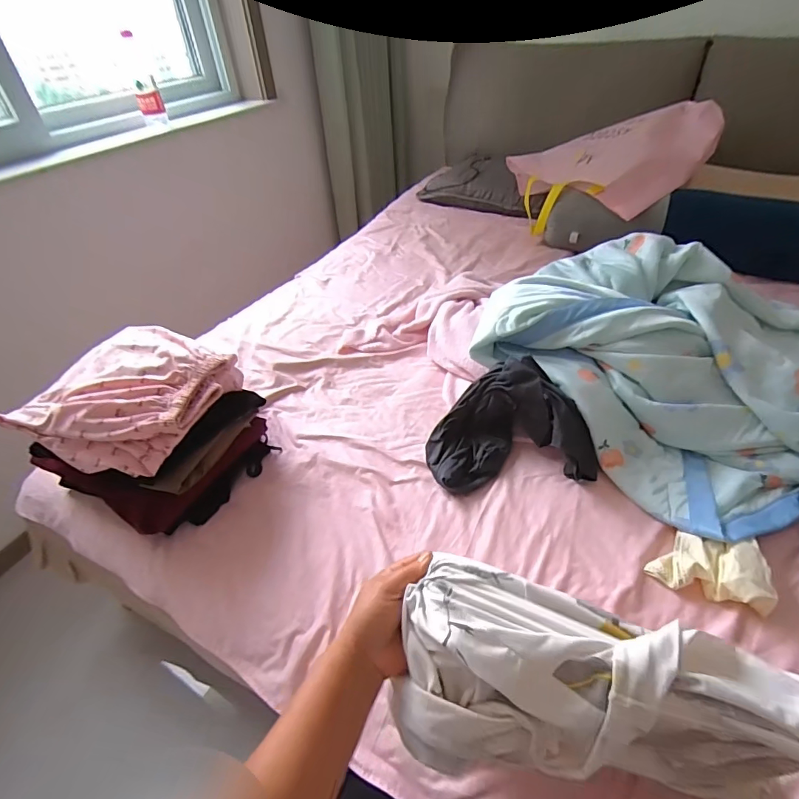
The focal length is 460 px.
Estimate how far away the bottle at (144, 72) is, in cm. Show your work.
Opposite edges: (123, 29), (157, 123)
Real span: about 27.5 cm
Span in the image = sqrt((157 - 123)^2 + (123 - 29)^2) = 100 px
Depth = focal length * real span / span in the image = 460 * 27.5 / 100 = 126.5 cm
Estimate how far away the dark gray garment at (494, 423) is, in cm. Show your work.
Opposite edges: (425, 448), (595, 448)
Real span: about 27.6 cm
Span in the image = 595 - 425 = 170 px
Depth = focal length * real span / span in the image = 460 * 27.6 / 170 = 74.7 cm
